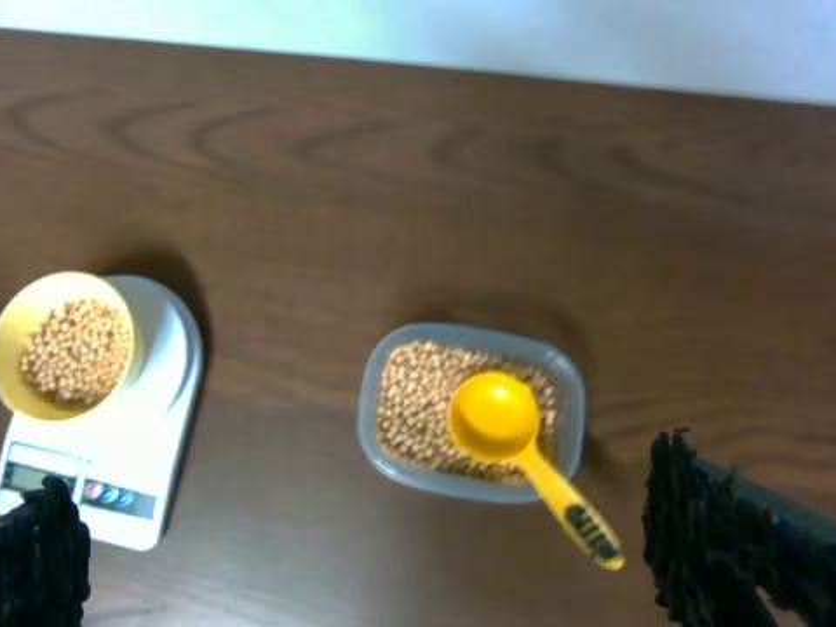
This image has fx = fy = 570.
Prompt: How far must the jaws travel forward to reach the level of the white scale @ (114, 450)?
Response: 0.310 metres.

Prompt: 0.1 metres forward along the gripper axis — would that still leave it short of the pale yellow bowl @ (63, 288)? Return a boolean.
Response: True

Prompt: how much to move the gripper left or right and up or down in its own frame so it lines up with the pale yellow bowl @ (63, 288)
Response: 0.230 metres left, 0.102 metres down.

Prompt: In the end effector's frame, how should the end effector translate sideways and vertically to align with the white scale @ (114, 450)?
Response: 0.195 metres left, 0.233 metres down.

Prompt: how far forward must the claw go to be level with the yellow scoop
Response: 0.287 metres.

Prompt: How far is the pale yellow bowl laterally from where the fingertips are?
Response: 0.230 metres left.

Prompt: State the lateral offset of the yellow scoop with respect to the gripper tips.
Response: 0.112 metres right.

